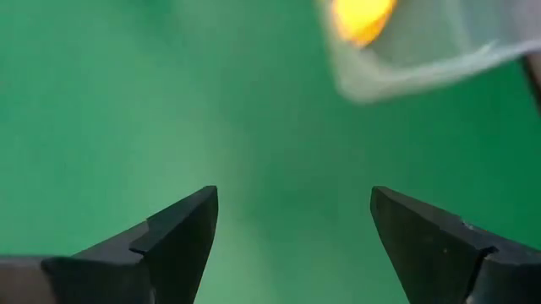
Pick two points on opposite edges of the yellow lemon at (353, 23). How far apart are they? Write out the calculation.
Real span ≈ 3.7 cm
Edge pixels: (335, 23), (385, 23)
Span in pixels = 385 - 335 = 50 px
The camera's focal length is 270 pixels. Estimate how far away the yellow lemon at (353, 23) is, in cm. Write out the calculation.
Depth = focal length · real span / span in pixels = 270 · 3.7 / 50 = 20.0 cm
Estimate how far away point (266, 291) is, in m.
0.222
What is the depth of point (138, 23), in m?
0.253
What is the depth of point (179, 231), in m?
0.072
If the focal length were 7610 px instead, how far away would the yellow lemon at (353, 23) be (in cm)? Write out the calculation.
Depth = focal length · real span / span in pixels = 7610 · 3.7 / 50 = 563.1 cm
